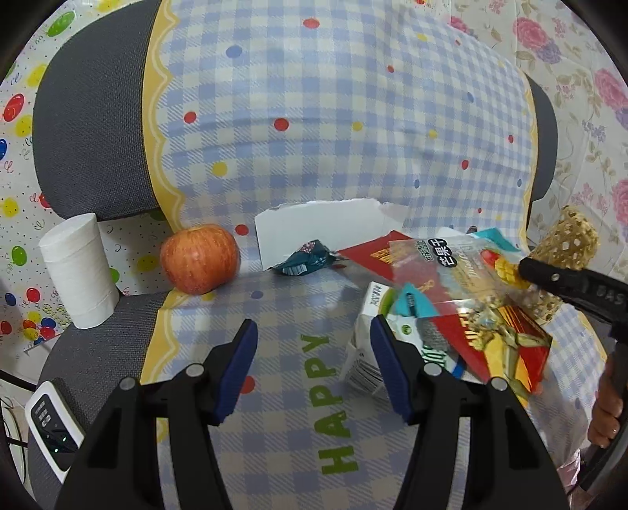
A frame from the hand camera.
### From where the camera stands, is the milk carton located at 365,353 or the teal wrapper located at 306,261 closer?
I'd say the milk carton.

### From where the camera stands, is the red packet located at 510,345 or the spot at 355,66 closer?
I'd say the red packet located at 510,345.

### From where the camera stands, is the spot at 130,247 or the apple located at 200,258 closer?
I'd say the apple located at 200,258.

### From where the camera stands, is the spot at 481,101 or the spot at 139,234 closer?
I'd say the spot at 481,101.

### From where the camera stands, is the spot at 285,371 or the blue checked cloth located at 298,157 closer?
I'd say the spot at 285,371.

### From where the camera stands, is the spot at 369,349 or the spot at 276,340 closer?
I'd say the spot at 369,349.

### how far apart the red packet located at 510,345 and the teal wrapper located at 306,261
0.200 m

